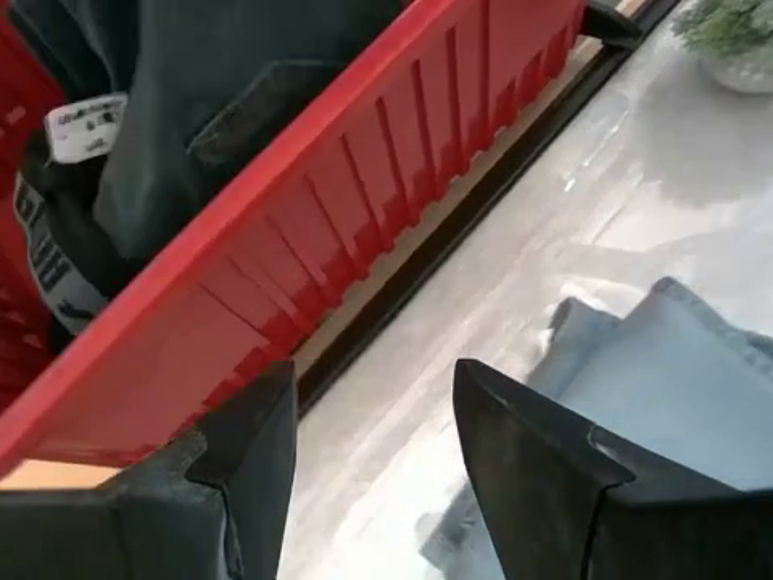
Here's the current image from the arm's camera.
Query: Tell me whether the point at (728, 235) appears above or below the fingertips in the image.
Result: above
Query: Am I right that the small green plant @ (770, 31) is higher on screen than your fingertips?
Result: yes
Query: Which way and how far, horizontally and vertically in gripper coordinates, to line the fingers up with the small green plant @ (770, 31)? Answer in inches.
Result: 11.5 inches to the right / 4.1 inches up
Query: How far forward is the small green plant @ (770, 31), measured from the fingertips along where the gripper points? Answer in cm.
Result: 30.0 centimeters
